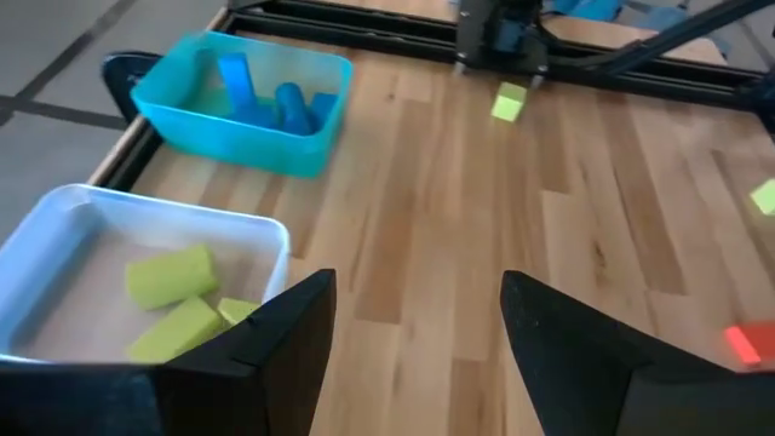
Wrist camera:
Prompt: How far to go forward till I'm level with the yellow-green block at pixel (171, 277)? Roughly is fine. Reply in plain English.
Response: Roughly 17 centimeters.

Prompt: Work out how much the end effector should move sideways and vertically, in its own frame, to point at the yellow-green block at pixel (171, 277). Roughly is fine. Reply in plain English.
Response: You'd move 18 centimeters to the left and 9 centimeters down.

